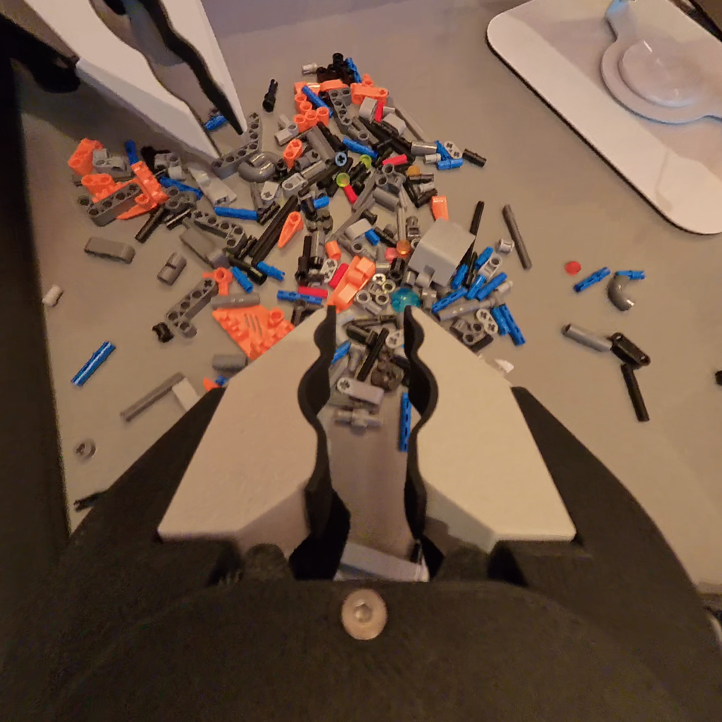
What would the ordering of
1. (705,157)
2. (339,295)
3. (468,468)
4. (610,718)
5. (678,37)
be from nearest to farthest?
(610,718)
(468,468)
(339,295)
(705,157)
(678,37)

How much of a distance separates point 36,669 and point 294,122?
265 millimetres

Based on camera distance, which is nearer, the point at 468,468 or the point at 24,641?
the point at 24,641

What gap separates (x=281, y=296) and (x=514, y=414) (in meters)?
0.150

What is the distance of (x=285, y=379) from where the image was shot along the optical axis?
0.096 metres

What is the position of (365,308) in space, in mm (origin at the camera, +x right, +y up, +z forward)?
(3, 29, 208)

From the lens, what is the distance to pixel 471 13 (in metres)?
0.288

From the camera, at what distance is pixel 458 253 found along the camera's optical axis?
0.669 feet

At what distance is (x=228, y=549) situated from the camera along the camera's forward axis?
0.206 ft

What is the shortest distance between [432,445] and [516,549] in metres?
0.023

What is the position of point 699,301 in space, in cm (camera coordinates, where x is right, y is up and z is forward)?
(20.2, 3.6, 22.5)

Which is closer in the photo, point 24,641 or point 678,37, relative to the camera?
point 24,641

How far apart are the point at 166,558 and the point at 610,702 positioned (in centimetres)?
6.0

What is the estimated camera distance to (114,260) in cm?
21.1

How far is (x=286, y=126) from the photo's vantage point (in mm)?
237

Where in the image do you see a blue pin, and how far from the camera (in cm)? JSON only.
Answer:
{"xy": [403, 419], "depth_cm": 19.0}

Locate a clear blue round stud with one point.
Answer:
[404, 298]

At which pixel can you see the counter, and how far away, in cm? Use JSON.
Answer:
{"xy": [571, 376], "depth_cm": 20.7}

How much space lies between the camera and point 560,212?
0.238 metres

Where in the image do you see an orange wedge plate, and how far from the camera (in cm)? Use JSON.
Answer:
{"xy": [253, 324], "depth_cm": 20.2}

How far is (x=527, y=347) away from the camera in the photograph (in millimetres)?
211
